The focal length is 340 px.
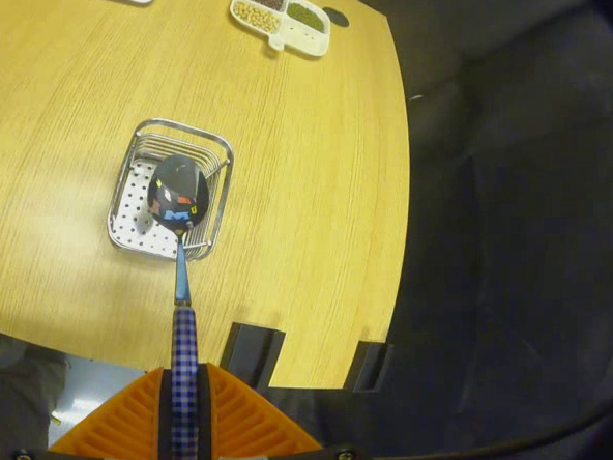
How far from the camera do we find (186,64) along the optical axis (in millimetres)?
327

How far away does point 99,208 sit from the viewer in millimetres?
257

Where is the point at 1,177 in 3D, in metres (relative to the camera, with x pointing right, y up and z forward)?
(-0.263, 0.059, 0.208)

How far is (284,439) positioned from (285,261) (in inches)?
10.70

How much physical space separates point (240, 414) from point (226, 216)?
0.822 ft

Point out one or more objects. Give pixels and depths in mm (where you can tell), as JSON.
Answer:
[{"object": "white tray", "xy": [282, 16], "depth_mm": 404}, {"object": "wire cutlery holder", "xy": [140, 214]}]

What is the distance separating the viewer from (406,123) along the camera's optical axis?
509 millimetres

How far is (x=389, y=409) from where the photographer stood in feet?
1.504

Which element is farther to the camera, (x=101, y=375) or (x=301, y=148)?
(x=101, y=375)

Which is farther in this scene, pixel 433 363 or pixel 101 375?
pixel 101 375

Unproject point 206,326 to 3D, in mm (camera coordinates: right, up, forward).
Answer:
(-90, -105, 297)

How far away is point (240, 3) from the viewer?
37.1 centimetres

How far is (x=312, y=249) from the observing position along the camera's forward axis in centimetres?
37.4

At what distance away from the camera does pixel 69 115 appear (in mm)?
251

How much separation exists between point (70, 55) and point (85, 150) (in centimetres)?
14.5

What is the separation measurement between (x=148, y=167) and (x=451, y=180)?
488 mm

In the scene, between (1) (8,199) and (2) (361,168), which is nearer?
(1) (8,199)

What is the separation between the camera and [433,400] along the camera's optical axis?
41.9 cm
